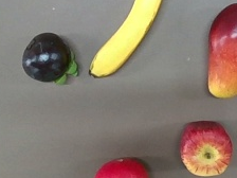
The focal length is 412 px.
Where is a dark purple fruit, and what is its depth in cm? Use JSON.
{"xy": [46, 58], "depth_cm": 50.3}
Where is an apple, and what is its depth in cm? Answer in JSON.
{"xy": [206, 148], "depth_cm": 51.1}
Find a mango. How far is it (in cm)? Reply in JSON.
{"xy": [235, 50], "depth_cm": 49.4}
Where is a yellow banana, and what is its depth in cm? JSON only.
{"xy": [134, 5], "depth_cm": 51.4}
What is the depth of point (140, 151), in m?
0.575
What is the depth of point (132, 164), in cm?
54.2
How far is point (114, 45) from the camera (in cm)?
51.7
